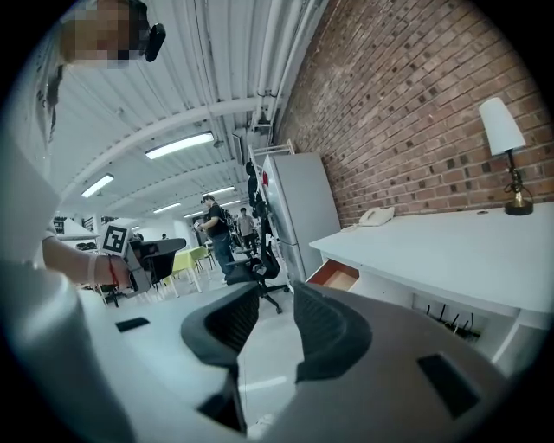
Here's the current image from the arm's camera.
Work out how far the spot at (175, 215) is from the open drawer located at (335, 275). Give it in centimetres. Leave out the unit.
485
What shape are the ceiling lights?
Long and rectangular.
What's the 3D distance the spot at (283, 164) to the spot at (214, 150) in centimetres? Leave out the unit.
249
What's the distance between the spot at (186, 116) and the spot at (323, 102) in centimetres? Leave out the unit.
184
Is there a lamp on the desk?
Yes, at the right.
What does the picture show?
A fisheye view past dark gripper jaws of a workspace with a white desk, a lamp, a telephone, a brick wall, a pale fridge-like cabinet and people in the background.
